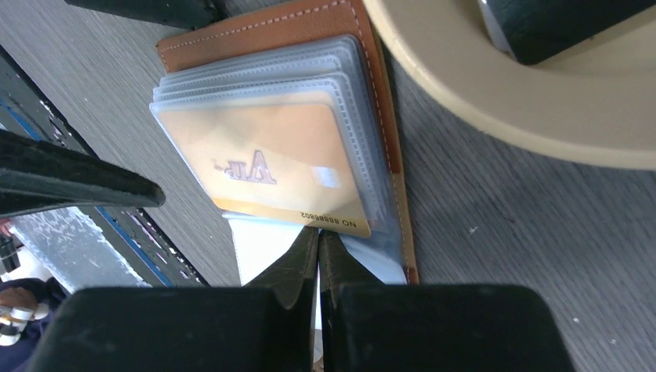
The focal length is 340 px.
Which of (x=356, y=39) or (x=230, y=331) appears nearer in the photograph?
(x=230, y=331)

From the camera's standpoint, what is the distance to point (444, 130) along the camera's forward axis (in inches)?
3.99

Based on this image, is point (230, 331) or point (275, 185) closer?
point (230, 331)

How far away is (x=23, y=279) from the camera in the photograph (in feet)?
2.789

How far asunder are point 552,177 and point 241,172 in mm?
104

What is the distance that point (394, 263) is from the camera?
0.405 feet

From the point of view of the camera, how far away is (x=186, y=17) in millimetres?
120

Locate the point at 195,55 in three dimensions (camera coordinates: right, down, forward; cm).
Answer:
(-5.2, -5.1, 13.2)

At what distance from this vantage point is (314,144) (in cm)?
10.4

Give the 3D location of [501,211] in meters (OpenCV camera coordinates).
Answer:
(0.054, 0.008, 0.105)

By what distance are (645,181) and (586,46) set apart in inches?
1.59

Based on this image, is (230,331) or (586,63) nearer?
(230,331)

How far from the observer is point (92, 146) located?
241mm

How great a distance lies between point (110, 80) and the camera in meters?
0.182

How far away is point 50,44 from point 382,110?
21.0 cm

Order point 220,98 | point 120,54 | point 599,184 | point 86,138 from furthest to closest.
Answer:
1. point 86,138
2. point 120,54
3. point 220,98
4. point 599,184

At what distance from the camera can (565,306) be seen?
111mm

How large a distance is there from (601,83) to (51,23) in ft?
0.804

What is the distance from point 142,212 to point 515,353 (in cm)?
27.5

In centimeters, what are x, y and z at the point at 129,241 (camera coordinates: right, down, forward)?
(-17.9, 5.0, 30.0)

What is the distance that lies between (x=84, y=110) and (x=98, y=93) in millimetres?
31

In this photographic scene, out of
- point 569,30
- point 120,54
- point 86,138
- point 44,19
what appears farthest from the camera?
point 86,138

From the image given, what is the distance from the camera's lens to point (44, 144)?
0.257 ft
